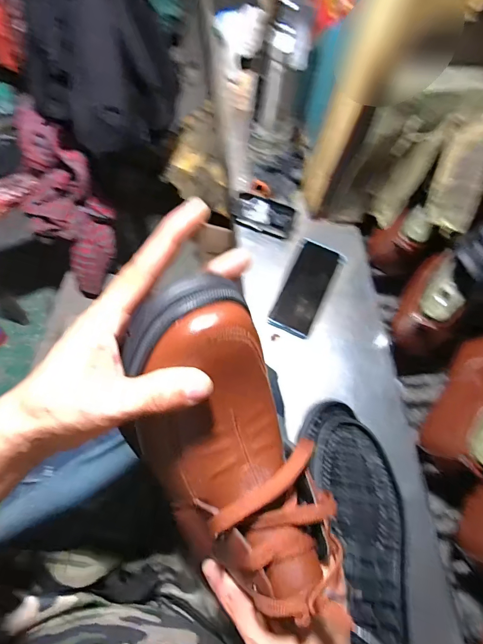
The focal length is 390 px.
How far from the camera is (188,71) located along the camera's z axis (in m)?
1.682

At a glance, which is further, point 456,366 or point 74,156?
point 74,156

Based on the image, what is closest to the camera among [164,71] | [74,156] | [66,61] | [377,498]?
[377,498]

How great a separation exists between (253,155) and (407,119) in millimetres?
270

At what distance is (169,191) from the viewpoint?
1.087m

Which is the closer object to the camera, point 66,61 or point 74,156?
point 66,61

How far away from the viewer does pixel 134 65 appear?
0.678 m

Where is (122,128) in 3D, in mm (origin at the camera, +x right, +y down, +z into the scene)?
(-222, -356, 721)

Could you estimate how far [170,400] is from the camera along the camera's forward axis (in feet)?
0.683

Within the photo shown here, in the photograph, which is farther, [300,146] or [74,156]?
[74,156]

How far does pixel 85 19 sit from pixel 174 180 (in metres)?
0.493

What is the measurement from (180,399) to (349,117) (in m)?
0.451

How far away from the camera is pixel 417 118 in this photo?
49.4 centimetres

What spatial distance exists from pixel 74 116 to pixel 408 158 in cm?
54.4

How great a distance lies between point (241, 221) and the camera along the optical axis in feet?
2.182

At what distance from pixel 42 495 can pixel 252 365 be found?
0.965ft

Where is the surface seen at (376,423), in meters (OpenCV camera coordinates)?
(0.192, 0.147, 0.560)

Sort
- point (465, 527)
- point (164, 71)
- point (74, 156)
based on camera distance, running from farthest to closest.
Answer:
point (74, 156)
point (164, 71)
point (465, 527)

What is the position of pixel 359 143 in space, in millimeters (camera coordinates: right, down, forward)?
(151, -229, 527)

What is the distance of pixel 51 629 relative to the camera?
305 mm

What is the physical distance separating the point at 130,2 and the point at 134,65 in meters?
0.082

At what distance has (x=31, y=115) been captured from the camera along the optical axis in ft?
2.821

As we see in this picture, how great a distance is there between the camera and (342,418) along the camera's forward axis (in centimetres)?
52.0
